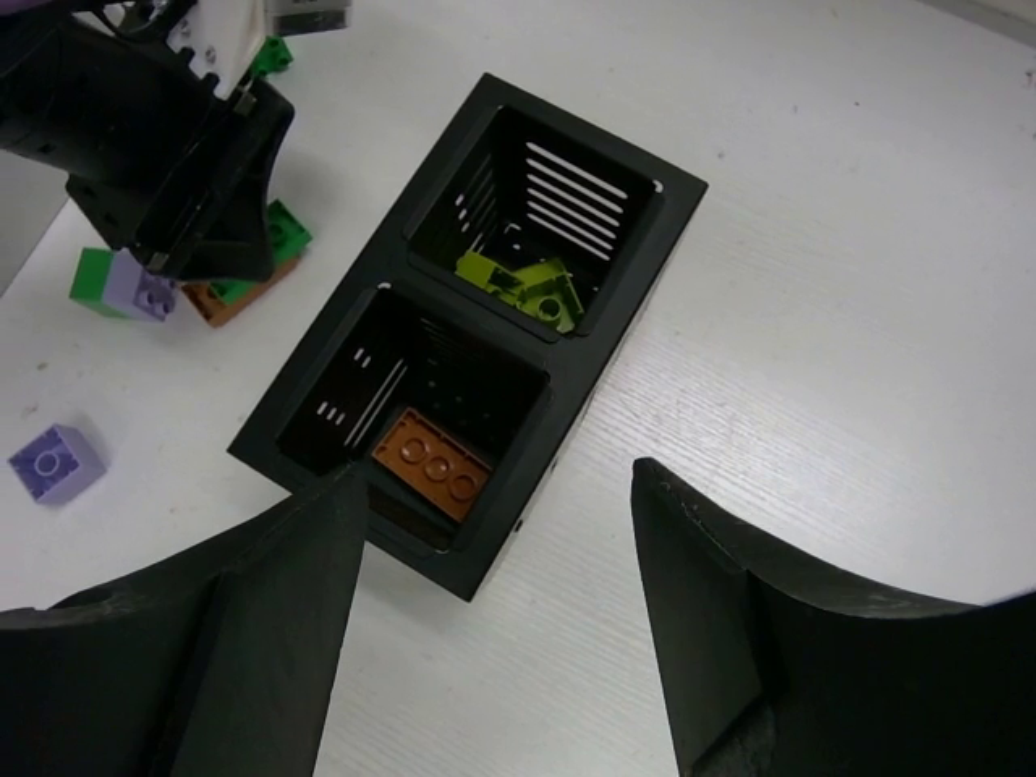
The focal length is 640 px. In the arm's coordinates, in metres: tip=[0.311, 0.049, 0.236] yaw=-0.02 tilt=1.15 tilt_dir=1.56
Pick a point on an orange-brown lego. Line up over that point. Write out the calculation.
Orange-brown lego: pixel (415, 452)
Going straight down, the gripper lands at: (509, 511)
Offset right in the image ≈ -0.053 m
Offset up in the image ≈ 0.040 m
Image right, in the arm's axes = (cos(yaw), sin(yaw)) = (cos(-0.02), sin(-0.02)) = (1.000, -0.020)
Image up, in the arm's axes = (-sin(yaw), cos(yaw)) = (0.020, 1.000)
Move = offset right · image right + offset up · image up = -0.053 · (1.000, -0.020) + 0.040 · (0.020, 1.000) = (-0.052, 0.041) m
Goal = tip + move = (0.311, 0.049) + (-0.052, 0.041) = (0.259, 0.090) m
Distance to move = √((-0.052)² + 0.041²) = 0.066 m
Lined up before moving (within 0.02 m)? 0.066 ≥ 0.02, so no
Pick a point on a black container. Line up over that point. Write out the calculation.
Black container: pixel (523, 185)
Going straight down, the gripper lands at: (509, 511)
Offset right in the image ≈ 0.006 m
Offset up in the image ≈ 0.164 m
Image right, in the arm's axes = (cos(yaw), sin(yaw)) = (cos(-0.02), sin(-0.02)) = (1.000, -0.020)
Image up, in the arm's axes = (-sin(yaw), cos(yaw)) = (0.020, 1.000)
Move = offset right · image right + offset up · image up = 0.006 · (1.000, -0.020) + 0.164 · (0.020, 1.000) = (0.009, 0.164) m
Goal = tip + move = (0.311, 0.049) + (0.009, 0.164) = (0.320, 0.213) m
Distance to move = √(0.009² + 0.164²) = 0.164 m
Lined up before moving (within 0.02 m)? 0.164 ≥ 0.02, so no
